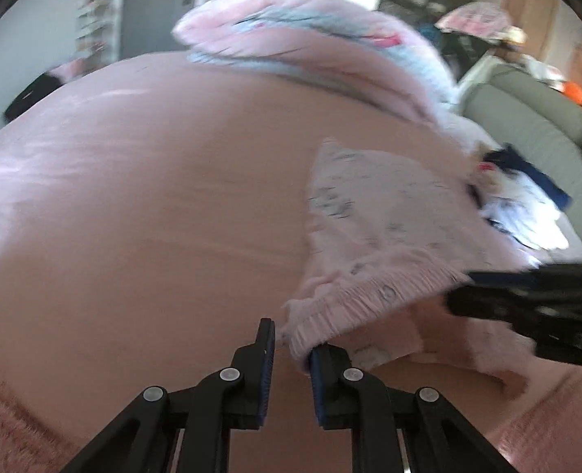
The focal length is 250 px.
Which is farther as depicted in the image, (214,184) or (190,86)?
(190,86)

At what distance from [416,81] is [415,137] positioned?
261 millimetres

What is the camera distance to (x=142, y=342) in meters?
0.138

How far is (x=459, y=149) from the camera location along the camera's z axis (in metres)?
0.751

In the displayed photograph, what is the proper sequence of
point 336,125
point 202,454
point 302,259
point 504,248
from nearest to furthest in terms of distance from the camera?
point 202,454
point 302,259
point 504,248
point 336,125

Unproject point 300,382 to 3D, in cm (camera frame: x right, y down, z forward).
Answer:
(0.6, 9.6, 14.6)

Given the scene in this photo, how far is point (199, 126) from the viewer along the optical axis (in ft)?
1.161

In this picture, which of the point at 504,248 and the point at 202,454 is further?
the point at 504,248

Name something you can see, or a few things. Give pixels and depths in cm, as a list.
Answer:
- pink bed (130, 206): 21.4 cm

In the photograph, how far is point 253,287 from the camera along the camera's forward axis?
187mm

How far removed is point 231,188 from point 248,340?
0.164 metres

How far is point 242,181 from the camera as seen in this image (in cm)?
27.3

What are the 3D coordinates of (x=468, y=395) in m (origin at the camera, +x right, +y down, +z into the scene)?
(0.162, 0.139, 0.150)

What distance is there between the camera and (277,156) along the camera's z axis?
0.329 m

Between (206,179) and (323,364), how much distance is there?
0.778ft

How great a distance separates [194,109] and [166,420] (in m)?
0.474

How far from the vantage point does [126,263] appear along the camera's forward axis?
0.174 m

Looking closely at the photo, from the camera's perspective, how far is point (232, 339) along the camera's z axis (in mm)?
156
